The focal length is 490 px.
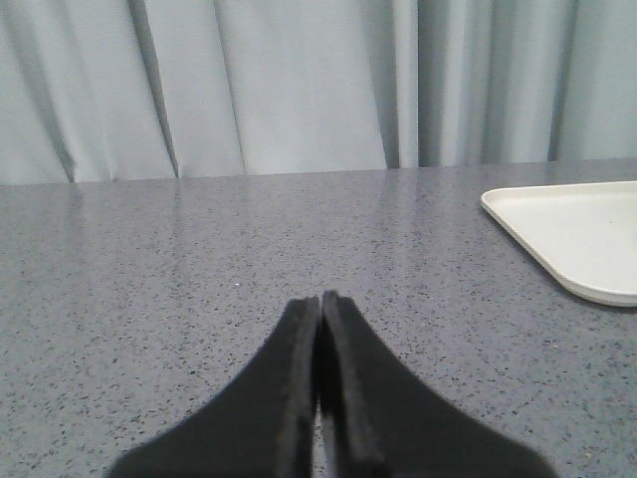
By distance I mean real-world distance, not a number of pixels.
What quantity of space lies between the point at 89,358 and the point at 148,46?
1.413 feet

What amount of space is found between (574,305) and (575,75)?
45.1 cm

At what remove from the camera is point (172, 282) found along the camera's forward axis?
36.3 centimetres

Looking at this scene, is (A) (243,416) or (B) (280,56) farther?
(B) (280,56)

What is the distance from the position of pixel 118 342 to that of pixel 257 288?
9.6cm

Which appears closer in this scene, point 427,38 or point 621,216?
point 621,216

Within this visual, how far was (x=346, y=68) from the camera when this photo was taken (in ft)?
1.978

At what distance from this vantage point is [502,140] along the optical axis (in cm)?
66.8

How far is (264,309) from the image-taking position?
0.320m

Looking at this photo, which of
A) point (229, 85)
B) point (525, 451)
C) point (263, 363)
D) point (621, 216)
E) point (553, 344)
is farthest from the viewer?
point (229, 85)

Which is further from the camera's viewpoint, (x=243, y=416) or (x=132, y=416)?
(x=132, y=416)

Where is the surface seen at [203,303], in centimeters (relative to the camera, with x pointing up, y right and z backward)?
(-5.8, -7.8, -33.1)

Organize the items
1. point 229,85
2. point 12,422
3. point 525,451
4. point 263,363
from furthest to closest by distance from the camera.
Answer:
point 229,85, point 12,422, point 263,363, point 525,451

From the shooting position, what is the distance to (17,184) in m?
0.649

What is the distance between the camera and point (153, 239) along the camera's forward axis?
449 millimetres

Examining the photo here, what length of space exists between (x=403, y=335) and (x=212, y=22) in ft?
1.484

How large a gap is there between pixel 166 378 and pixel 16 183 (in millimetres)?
519

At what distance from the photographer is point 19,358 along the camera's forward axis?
28.2cm

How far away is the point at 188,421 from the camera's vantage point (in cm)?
6.7

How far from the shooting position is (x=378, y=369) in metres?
0.082

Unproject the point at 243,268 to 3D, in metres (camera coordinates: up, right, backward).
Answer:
(-0.040, -0.059, -0.380)

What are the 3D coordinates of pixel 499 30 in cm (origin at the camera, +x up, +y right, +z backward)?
(24.0, 23.2, -63.4)

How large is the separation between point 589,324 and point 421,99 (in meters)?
0.419
